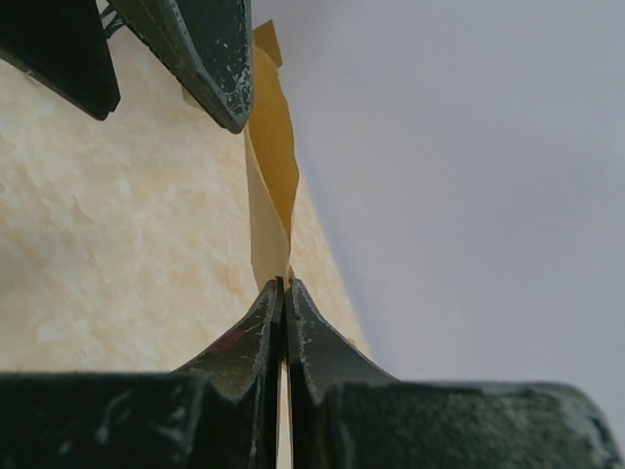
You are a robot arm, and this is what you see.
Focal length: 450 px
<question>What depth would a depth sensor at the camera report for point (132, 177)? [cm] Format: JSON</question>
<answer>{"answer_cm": 41.9}</answer>
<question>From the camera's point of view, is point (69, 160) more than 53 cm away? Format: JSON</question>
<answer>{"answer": false}</answer>
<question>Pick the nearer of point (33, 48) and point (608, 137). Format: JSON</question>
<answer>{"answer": "point (33, 48)"}</answer>
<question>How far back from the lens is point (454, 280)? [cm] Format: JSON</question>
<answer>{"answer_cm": 64.9}</answer>
